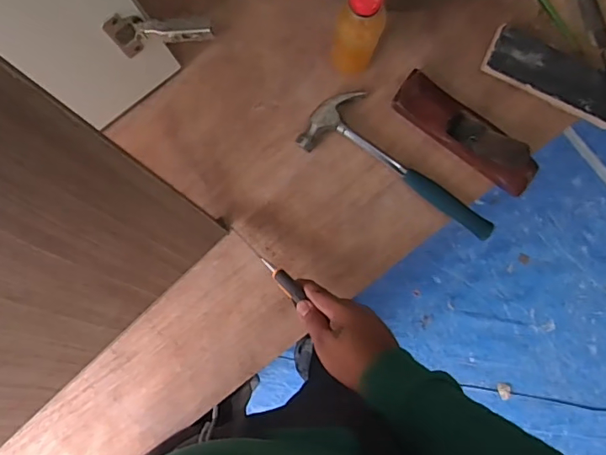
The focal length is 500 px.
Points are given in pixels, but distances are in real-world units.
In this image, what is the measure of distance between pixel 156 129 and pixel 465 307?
35.84 inches

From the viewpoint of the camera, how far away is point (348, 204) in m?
0.624

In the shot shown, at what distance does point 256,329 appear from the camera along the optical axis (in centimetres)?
62.0

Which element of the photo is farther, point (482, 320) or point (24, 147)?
point (482, 320)

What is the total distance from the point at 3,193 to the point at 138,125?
241 millimetres

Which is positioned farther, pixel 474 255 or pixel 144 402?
pixel 474 255

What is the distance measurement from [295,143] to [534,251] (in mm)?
887

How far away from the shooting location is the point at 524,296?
1237 mm

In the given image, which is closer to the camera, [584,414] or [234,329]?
[234,329]

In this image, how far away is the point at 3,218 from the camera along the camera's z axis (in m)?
0.405

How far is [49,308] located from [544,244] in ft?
3.757

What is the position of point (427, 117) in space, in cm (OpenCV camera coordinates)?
(15.0, -13.2, 59.6)

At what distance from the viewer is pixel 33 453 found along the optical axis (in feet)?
2.033

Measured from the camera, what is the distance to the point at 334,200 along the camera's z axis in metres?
0.619

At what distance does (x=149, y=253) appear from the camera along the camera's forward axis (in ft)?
1.818

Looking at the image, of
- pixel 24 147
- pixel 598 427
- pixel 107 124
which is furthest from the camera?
pixel 598 427

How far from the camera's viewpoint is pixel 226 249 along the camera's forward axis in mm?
618

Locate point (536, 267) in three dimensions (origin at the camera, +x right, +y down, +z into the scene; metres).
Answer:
(0.584, 0.100, 1.244)

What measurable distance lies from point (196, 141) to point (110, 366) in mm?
299

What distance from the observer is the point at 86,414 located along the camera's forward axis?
0.619 meters

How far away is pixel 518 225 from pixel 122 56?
1.055 meters

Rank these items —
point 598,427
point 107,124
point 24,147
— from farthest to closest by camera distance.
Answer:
point 598,427
point 107,124
point 24,147

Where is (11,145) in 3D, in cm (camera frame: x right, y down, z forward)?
(-21.6, -6.1, 36.9)
